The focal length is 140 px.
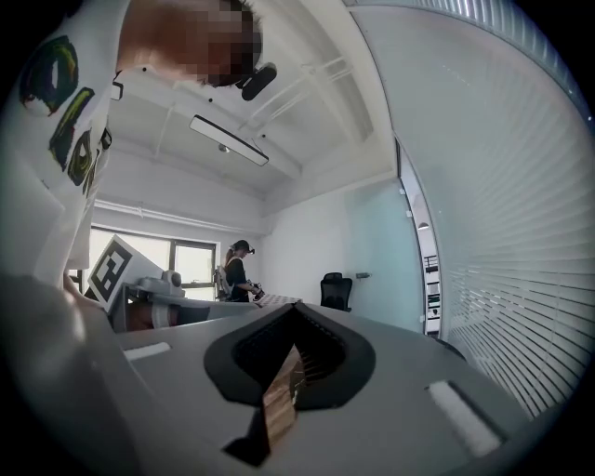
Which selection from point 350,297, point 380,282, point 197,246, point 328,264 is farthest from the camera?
point 197,246

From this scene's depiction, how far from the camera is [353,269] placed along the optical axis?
79.33 inches

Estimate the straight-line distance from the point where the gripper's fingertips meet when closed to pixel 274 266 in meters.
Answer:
3.090

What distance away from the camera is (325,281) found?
2168mm

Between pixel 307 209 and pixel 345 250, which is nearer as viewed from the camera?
pixel 345 250

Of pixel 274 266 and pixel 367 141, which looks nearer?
pixel 367 141

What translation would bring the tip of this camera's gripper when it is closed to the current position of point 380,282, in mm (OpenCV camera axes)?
(1154, 573, 1642)

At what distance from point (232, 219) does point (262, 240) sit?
891 millimetres

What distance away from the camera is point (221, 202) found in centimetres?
282.8

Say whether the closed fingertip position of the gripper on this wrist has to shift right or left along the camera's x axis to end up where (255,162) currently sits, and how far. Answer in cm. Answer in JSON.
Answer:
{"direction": "left", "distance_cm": 68.0}

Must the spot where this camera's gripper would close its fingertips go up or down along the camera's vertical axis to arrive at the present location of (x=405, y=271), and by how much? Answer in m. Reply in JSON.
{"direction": "down", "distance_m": 0.396}

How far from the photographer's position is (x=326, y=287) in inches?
84.30

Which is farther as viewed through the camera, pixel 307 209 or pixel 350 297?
pixel 307 209

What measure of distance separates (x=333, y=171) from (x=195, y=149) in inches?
107.79

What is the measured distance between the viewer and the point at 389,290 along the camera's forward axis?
5.458ft

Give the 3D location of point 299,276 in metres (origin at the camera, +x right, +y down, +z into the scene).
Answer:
(0.030, 0.752, 2.625)

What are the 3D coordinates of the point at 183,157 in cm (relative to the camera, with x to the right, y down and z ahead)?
(-237.0, -164.9, 220.2)

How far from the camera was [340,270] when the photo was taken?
7.027ft

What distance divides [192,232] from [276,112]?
8.826ft

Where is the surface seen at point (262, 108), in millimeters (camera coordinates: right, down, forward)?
(-449, -1627, 1379)

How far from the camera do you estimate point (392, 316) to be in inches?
61.65

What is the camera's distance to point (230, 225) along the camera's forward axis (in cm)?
265.4

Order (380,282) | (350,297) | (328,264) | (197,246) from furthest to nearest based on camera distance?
(197,246) > (328,264) > (350,297) > (380,282)

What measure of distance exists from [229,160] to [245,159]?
1.178ft

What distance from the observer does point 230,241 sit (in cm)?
313.6

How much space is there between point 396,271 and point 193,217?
10.778 feet

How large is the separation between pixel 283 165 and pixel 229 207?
4.915 feet
